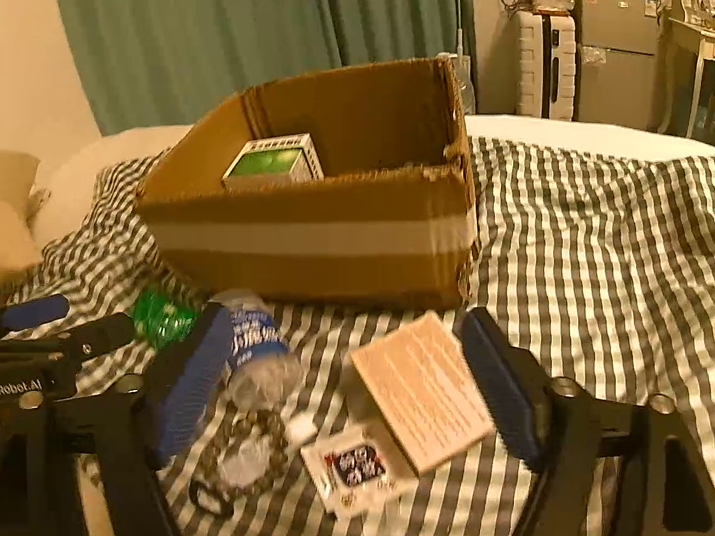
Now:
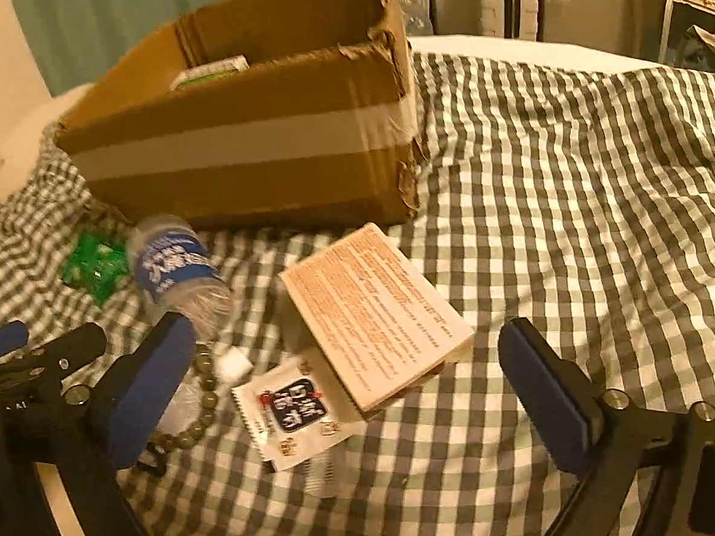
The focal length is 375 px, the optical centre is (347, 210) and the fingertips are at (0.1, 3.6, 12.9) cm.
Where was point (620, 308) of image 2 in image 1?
[635, 389]
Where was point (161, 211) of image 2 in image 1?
[236, 285]
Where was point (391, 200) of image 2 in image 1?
[449, 292]
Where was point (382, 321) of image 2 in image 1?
[439, 398]
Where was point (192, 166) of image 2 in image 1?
[270, 252]
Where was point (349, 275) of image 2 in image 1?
[412, 359]
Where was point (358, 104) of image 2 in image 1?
[431, 215]
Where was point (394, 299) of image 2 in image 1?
[450, 381]
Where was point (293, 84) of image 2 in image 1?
[375, 197]
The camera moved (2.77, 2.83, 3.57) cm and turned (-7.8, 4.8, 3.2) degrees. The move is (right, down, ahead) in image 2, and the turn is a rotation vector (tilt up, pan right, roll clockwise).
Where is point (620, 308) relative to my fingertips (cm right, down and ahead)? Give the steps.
In image 1: (635, 389)
Lens distortion: too large to triangulate
Depth ≈ 18.4 cm
Right of the camera ≈ 17.1 cm
Down from the camera ≈ 6.2 cm
From the fingertips = (right, down, depth) - fingertips = (17.1, 6.2, 18.4) - (0.1, 3.6, 12.9) = (17.0, 2.6, 5.5) cm
Between the fingers? no
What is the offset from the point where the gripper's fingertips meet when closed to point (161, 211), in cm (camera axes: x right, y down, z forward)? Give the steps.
In image 1: (236, 285)
Lens distortion: too large to triangulate
Depth ≈ 28.0 cm
Right of the camera ≈ -15.3 cm
Down from the camera ≈ 0.0 cm
From the fingertips = (right, down, depth) - fingertips = (-15.3, 0.0, 28.0) - (0.1, 3.6, 12.9) = (-15.4, -3.6, 15.1) cm
Between the fingers? no
